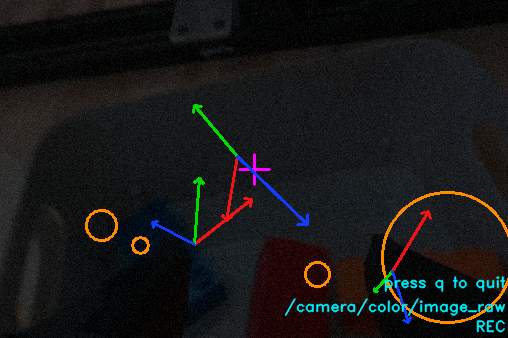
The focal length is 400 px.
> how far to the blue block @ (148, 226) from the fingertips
around 12.0 cm
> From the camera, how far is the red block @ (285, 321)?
around 16.5 cm
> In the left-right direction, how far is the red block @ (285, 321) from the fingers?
right by 0.9 cm
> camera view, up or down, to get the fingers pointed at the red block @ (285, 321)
down
